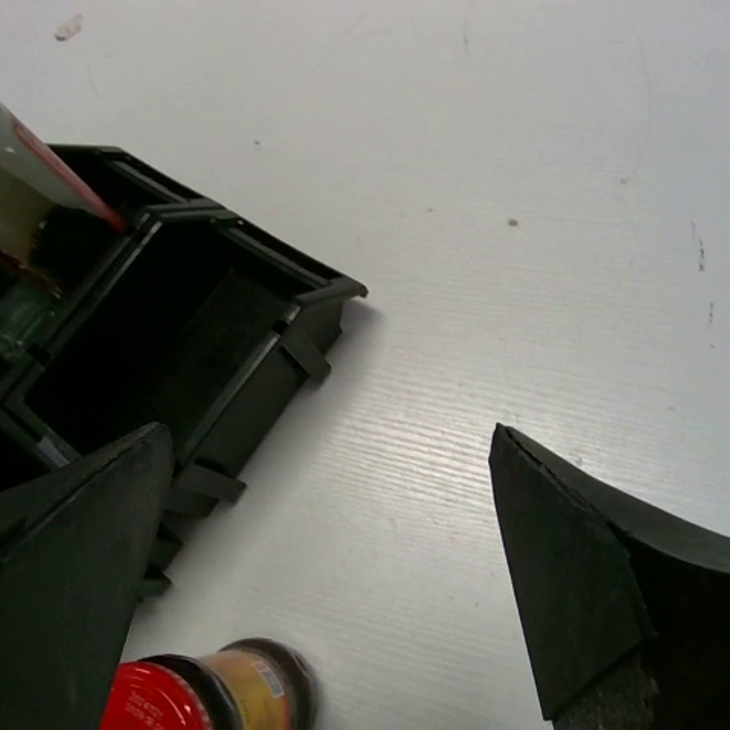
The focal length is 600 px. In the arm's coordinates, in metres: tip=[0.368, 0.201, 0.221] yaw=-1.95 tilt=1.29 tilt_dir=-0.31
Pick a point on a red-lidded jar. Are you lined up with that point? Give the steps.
Red-lidded jar: pixel (254, 685)
Where the gripper would land if lowered straight down: (433, 539)
Error right in the picture ≈ -0.072 m
Error up in the picture ≈ -0.068 m
Picture right, in the arm's axes = (cos(yaw), sin(yaw)) = (cos(-1.95), sin(-1.95)) = (-0.370, -0.929)
Picture up, in the arm's axes = (-sin(yaw), cos(yaw)) = (0.929, -0.370)
Move = error right · picture right + error up · picture up = -0.072 · (-0.370, -0.929) + (-0.068) · (0.929, -0.370) = (-0.037, 0.092) m
Target = tip + move = (0.368, 0.201) + (-0.037, 0.092) = (0.331, 0.293) m
Length of the move = √((-0.037)² + 0.092²) = 0.099 m
Lined up (within 0.02 m)? 0.099 ≥ 0.02, so no
